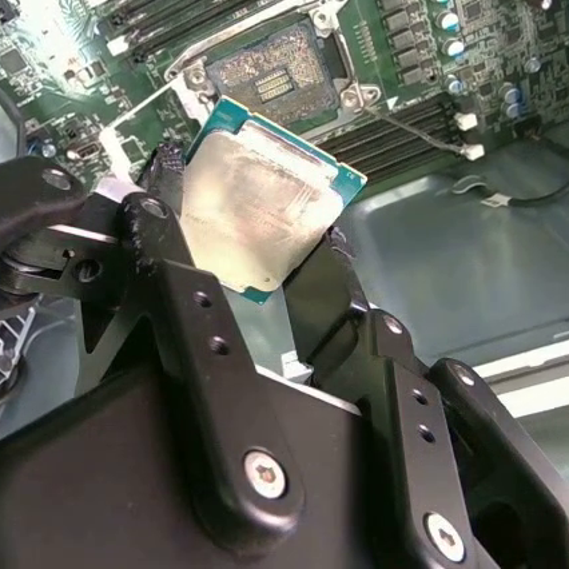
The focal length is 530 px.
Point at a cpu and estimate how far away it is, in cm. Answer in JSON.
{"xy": [259, 202], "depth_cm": 14.1}
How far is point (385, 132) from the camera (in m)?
0.300
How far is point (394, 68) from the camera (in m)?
0.282
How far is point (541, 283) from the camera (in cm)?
23.1
